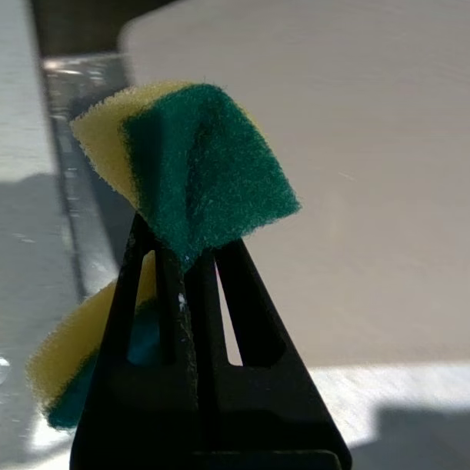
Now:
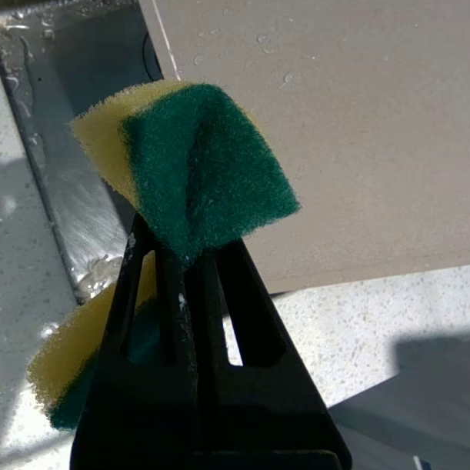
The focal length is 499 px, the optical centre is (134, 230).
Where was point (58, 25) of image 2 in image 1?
[107, 74]
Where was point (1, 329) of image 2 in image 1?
[16, 338]
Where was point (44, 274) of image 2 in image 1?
[60, 295]
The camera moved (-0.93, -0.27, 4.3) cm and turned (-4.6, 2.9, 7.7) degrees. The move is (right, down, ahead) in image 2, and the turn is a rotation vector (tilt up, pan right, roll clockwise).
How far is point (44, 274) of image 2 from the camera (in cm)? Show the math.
In image 1: (60, 295)
Lens distortion: small
Without the rotation = (60, 295) rotated by (4.6, -2.9, -7.7) degrees = (41, 266)
Disparity in y = 266 - 274 = -8 px, too small to triangulate
Depth ≈ 36.9 cm
